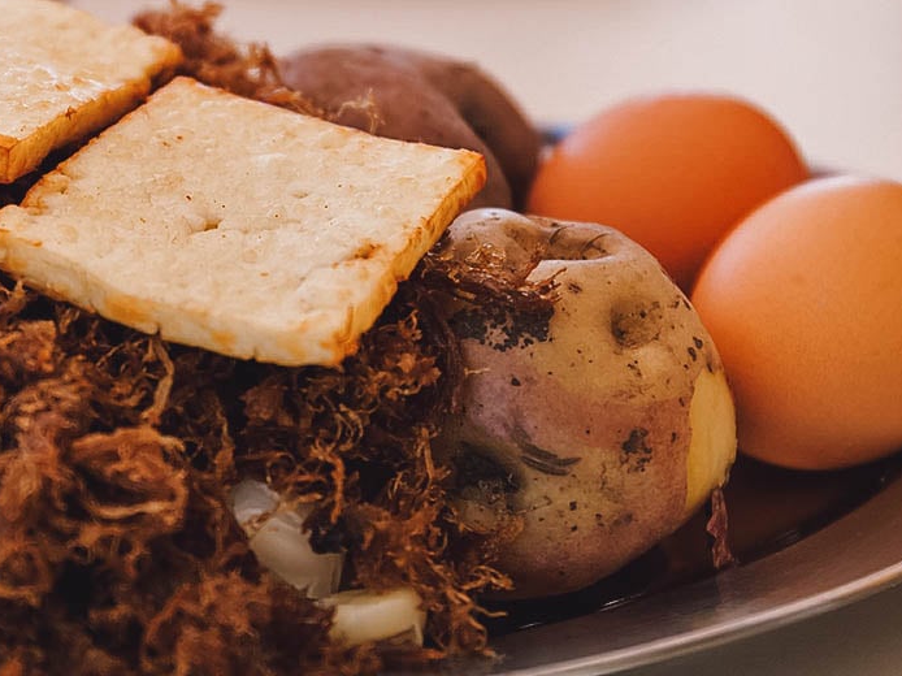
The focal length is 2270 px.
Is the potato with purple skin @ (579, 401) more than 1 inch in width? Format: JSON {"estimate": true}
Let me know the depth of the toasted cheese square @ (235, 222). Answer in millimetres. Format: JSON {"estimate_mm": 320}
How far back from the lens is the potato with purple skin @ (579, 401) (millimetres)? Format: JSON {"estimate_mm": 324}
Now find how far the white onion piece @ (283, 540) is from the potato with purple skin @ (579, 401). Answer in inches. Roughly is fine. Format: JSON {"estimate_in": 2}
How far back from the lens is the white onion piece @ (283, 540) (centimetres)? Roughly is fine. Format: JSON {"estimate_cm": 31}
